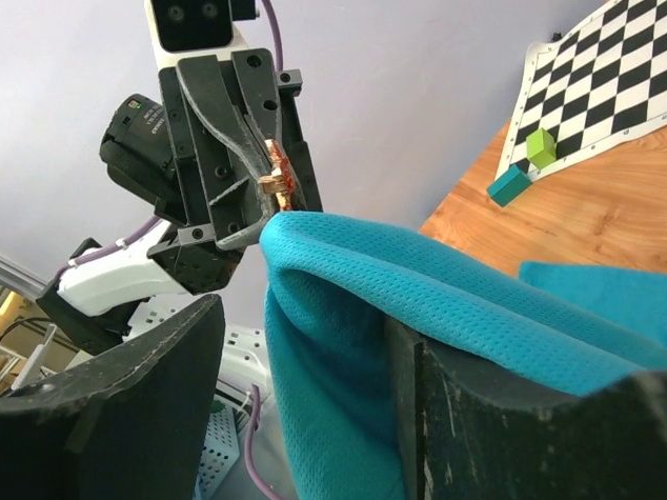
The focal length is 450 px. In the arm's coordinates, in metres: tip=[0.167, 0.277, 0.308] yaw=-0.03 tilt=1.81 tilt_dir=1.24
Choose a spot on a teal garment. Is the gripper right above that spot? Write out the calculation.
Teal garment: pixel (357, 271)
Spot straight below the gripper: below the picture
Error right in the picture ~ 0.032 m
Error up in the picture ~ -0.027 m (measured in the arm's xy plane; from this camera angle, the point appears above the landing spot)
Picture right, in the arm's axes = (cos(yaw), sin(yaw)) = (cos(-0.03), sin(-0.03)) = (1.000, -0.030)
Picture up, in the arm's axes = (-sin(yaw), cos(yaw)) = (0.030, 1.000)
Move = error right * picture right + error up * picture up = 0.032 * (1.000, -0.030) + (-0.027) * (0.030, 1.000) = (0.031, -0.028) m
Goal = tip + move = (0.167, 0.277) + (0.031, -0.028) = (0.198, 0.249) m
Length of the move = sqrt(0.031**2 + (-0.028)**2) = 0.042 m
Lined up (within 0.02 m)? 0.042 >= 0.02, so no
